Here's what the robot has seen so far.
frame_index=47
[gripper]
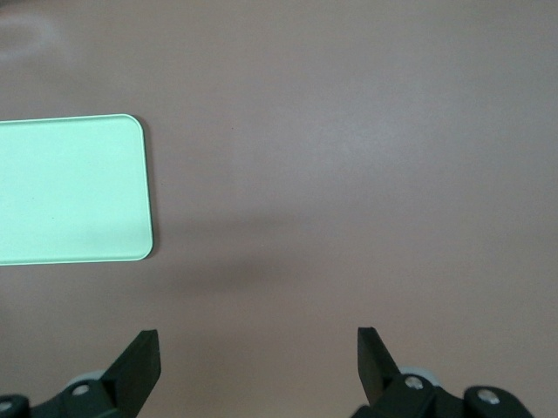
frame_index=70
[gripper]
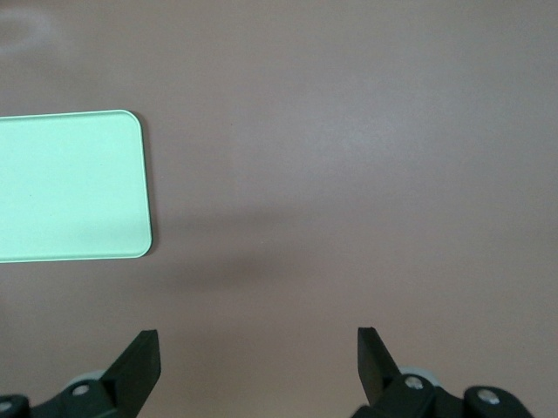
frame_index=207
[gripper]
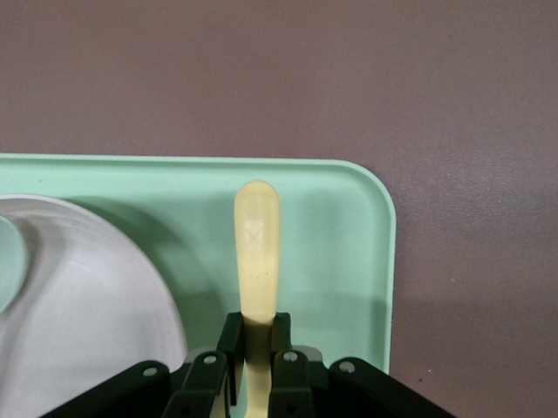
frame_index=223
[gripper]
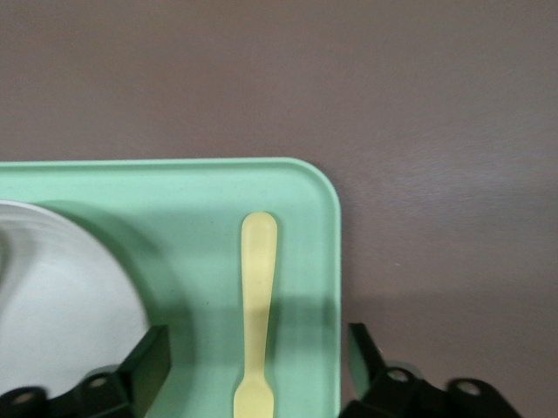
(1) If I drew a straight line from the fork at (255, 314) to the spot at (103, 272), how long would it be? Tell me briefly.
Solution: 10.5 cm
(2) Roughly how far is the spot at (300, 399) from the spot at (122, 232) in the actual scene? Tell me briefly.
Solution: That's roughly 15.9 cm.
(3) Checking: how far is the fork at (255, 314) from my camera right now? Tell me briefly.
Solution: That's 21.2 cm.
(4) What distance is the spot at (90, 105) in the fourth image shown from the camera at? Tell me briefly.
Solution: The depth is 22.8 cm.
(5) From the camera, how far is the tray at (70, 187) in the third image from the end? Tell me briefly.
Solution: 61.3 cm, roughly.
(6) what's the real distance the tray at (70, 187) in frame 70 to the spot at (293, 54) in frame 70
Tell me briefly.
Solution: Estimated: 46.7 cm.
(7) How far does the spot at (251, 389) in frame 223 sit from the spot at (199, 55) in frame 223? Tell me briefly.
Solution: roughly 22.1 cm
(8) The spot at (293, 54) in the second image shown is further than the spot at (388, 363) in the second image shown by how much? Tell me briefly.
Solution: Looks like 45.6 cm.
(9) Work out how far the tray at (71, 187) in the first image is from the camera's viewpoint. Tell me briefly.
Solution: About 61.8 cm from the camera.
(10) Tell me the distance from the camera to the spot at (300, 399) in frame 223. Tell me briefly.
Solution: Around 21.4 cm.
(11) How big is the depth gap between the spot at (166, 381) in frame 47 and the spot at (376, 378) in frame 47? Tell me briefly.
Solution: Roughly 53.8 cm.
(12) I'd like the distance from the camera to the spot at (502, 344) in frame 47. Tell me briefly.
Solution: It's 61.4 cm away.
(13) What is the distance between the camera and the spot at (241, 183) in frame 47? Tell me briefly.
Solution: It's about 60.7 cm away.
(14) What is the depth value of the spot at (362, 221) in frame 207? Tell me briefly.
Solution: I'd estimate 19.8 cm.
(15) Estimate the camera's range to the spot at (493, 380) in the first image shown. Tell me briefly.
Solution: 62.3 cm.
